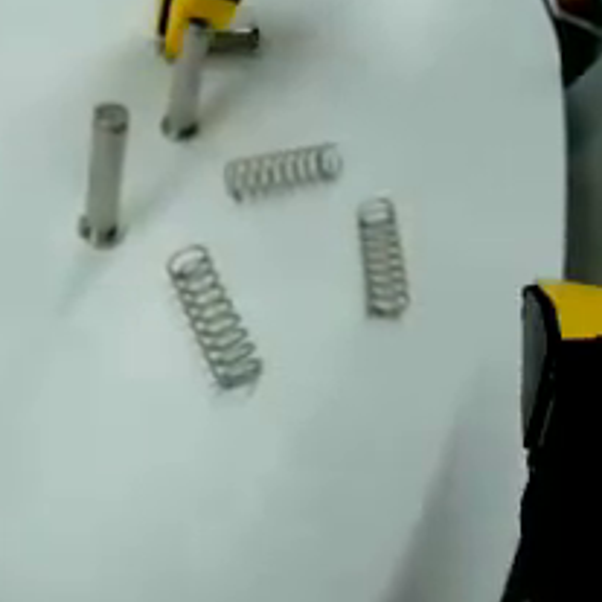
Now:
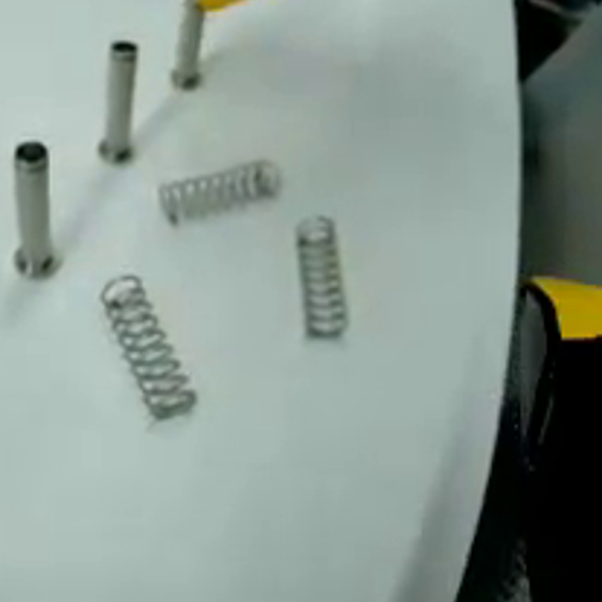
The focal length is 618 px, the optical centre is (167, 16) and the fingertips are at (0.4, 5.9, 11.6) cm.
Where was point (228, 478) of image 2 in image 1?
[289, 451]
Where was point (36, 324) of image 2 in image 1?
[94, 296]
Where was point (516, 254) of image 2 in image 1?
[562, 240]
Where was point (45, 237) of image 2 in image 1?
[114, 203]
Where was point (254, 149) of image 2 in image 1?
[316, 132]
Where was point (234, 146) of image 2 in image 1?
[292, 130]
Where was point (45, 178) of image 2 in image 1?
[122, 141]
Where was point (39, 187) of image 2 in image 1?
[115, 150]
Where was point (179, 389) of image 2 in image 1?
[246, 358]
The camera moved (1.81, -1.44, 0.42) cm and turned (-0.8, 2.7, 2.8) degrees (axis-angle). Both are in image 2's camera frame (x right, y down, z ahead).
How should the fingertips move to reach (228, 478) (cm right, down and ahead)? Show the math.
In image 1: (289, 451)
Lens distortion: too large to triangulate
Depth: about 15.3 cm
Right of the camera: about 1.9 cm
Down from the camera: about 14.5 cm
Offset = (right, down, depth) - fingertips = (1.9, 14.5, 15.3) - (0.4, 5.9, 11.6) = (1.5, 8.6, 3.7) cm
Between the fingers? no
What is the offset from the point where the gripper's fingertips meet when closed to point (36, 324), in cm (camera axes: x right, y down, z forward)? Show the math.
In image 1: (94, 296)
Lens distortion: too large to triangulate
Depth: about 20.0 cm
Right of the camera: about -4.7 cm
Down from the camera: about 11.1 cm
Offset = (right, down, depth) - fingertips = (-4.7, 11.1, 20.0) - (0.4, 5.9, 11.6) = (-5.1, 5.2, 8.4) cm
Between the fingers? no
